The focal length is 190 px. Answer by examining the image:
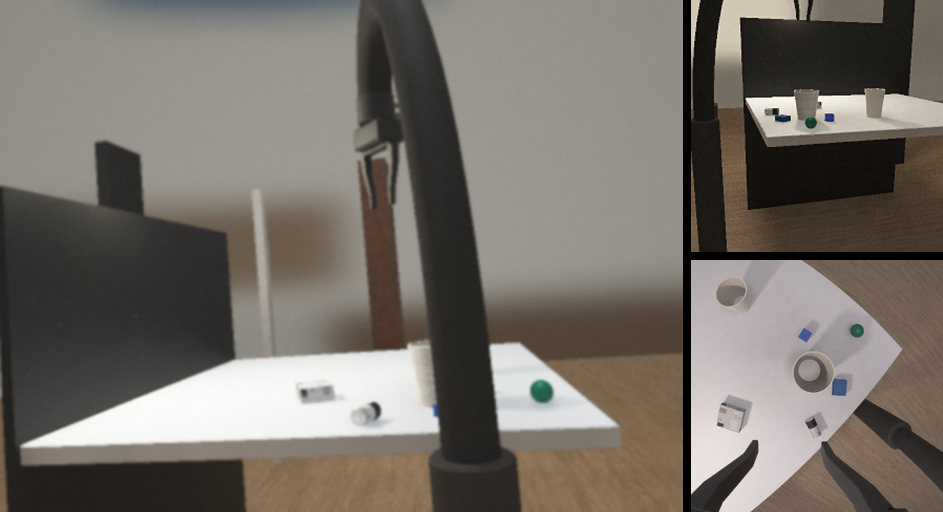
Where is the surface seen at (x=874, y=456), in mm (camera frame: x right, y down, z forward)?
(433, 510, 1271)

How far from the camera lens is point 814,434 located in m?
0.482

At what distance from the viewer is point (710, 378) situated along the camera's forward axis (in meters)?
0.449

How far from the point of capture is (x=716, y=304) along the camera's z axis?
423mm

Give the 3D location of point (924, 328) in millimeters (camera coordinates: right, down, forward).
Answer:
(798, -412, 1190)

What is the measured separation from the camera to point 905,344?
118.4 centimetres

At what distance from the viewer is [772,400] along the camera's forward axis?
1.574 feet

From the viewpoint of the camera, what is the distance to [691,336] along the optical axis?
425 millimetres

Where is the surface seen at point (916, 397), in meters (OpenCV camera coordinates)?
(0.732, 0.082, 1.250)

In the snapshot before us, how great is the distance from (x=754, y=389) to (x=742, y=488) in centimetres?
32.9

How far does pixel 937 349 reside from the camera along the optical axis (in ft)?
4.025

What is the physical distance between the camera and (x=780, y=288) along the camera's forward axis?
44.2 cm

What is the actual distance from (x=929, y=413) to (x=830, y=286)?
4.160 ft

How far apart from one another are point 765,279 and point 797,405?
350 millimetres

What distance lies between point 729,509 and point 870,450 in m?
1.011

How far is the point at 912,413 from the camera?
126.3 cm

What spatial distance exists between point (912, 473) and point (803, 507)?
0.939 m
